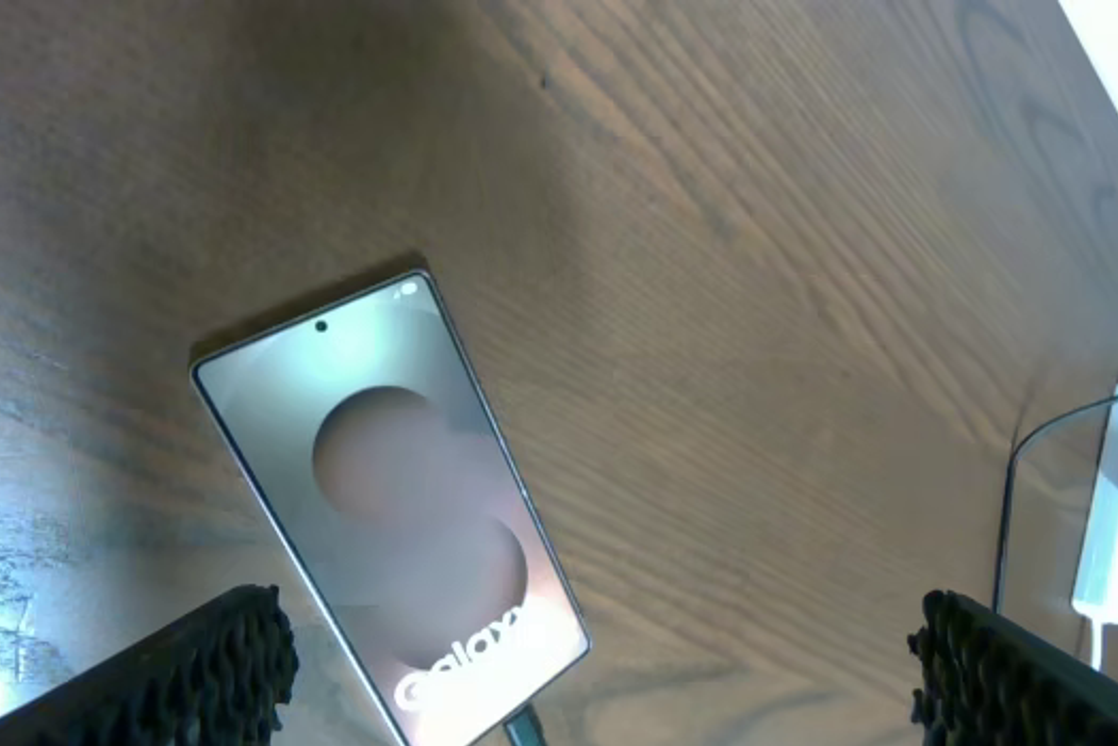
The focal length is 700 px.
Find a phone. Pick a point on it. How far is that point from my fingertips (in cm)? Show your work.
Where the fingertips would meet: pixel (612, 630), depth ≈ 9.5 cm
Phone: pixel (346, 401), depth ≈ 21.9 cm
Ahead = object depth − fingertip depth = 21.9 − 9.5 = 12.4 cm
Right of the fingertips ≈ -8.6 cm
Down from the fingertips ≈ -2.8 cm
Total distance = √(ahead² + right² + down²) = √(12.4² + (-8.6)² + (-2.8)²) = 15.3 cm
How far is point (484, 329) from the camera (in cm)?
25.6
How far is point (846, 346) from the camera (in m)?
0.384
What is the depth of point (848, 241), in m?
0.382
